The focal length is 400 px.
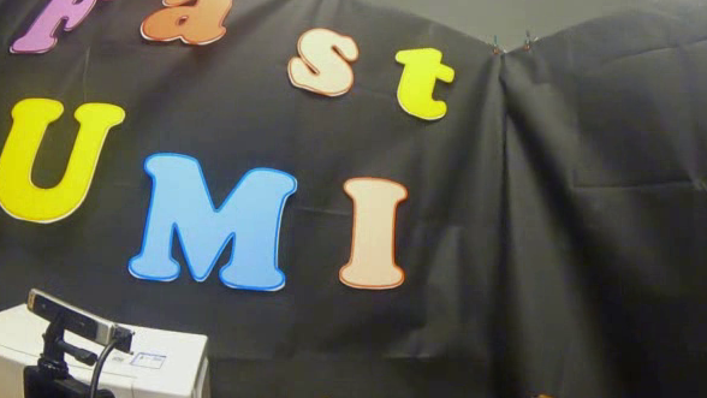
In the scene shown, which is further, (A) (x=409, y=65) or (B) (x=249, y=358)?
(A) (x=409, y=65)

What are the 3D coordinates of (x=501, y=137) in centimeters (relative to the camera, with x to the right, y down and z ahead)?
(41.6, -20.9, 103.2)

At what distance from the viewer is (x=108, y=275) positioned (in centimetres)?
68.5

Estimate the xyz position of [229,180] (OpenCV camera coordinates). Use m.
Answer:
(-0.277, -0.050, 0.822)

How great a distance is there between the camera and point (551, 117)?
0.906 m

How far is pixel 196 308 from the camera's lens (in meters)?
0.743

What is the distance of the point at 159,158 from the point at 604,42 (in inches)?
44.47

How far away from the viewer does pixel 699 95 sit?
0.536 metres

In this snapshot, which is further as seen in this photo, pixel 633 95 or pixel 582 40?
pixel 582 40

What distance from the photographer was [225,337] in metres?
0.746

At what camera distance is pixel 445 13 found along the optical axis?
1367 millimetres

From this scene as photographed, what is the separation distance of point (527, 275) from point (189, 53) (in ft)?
3.385

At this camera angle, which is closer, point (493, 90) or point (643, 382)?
point (643, 382)

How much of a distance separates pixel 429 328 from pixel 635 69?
2.976ft

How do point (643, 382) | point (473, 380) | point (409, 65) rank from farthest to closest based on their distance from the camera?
1. point (409, 65)
2. point (473, 380)
3. point (643, 382)

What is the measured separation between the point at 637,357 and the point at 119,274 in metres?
1.114

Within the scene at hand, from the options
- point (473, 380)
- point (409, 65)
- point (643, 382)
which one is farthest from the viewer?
point (409, 65)

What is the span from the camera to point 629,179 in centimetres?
67.3

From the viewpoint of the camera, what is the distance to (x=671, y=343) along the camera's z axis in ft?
1.656

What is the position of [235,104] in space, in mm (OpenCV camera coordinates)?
(-285, -256, 858)

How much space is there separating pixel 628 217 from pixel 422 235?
498mm

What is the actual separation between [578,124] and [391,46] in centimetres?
58.0

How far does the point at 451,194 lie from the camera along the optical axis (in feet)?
3.256
